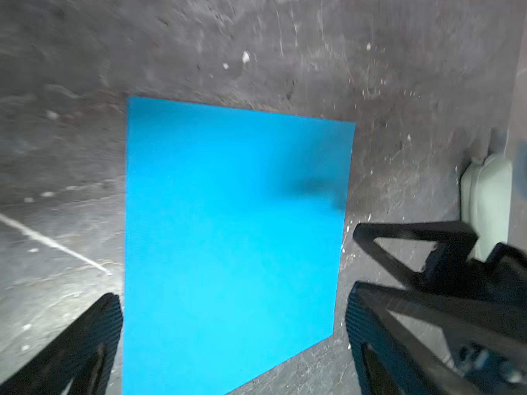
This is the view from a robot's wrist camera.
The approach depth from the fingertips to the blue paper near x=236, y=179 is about 9 cm.
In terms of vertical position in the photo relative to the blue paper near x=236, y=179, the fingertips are further down.
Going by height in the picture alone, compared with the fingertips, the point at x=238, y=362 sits lower.
